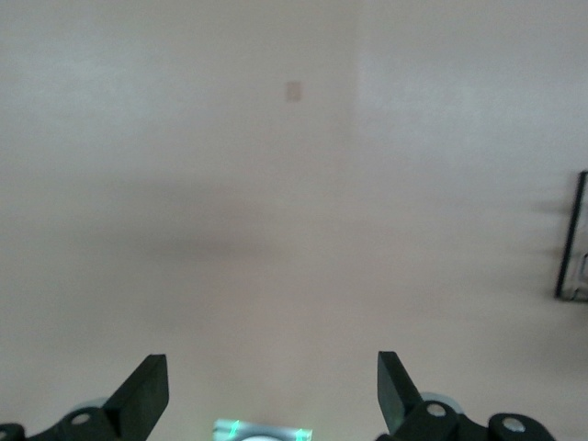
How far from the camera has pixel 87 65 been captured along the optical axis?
22.39 inches

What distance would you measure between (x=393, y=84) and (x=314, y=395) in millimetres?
577

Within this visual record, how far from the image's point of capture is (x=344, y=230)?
2.002ft

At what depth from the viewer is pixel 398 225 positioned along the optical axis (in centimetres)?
60.4

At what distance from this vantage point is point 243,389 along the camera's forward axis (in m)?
0.691

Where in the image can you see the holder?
(575, 239)

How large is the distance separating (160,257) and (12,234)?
0.901ft

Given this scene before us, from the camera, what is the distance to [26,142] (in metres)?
0.601

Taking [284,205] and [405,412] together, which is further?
[284,205]

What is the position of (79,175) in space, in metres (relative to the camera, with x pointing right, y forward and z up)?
(-0.376, 0.611, 0.084)

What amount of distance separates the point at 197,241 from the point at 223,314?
146 millimetres

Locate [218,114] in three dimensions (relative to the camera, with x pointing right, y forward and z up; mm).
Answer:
(-128, 577, 179)

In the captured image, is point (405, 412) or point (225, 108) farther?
point (225, 108)

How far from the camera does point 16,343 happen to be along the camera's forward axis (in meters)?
0.693

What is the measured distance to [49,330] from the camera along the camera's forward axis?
683 millimetres

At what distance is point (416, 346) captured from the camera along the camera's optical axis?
2.144 ft

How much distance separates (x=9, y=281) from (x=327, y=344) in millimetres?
607

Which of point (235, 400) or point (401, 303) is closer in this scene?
point (401, 303)
